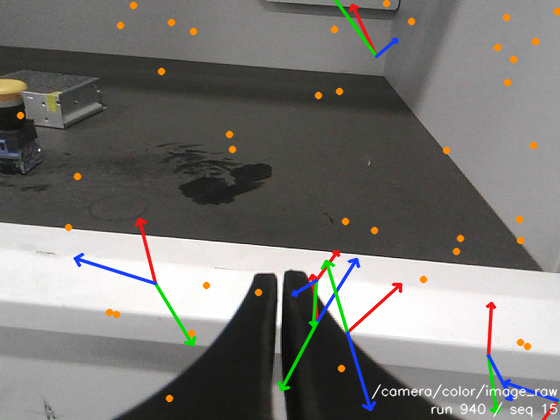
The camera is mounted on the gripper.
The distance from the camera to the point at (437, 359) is 8.5 inches.
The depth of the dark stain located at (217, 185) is 15.5 inches.
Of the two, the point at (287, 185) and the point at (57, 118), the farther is the point at (57, 118).
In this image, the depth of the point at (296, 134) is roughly 21.4 inches.
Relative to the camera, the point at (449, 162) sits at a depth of 19.1 inches.
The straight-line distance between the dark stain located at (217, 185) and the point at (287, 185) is 2.5 inches.
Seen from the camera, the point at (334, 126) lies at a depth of 23.0 inches.
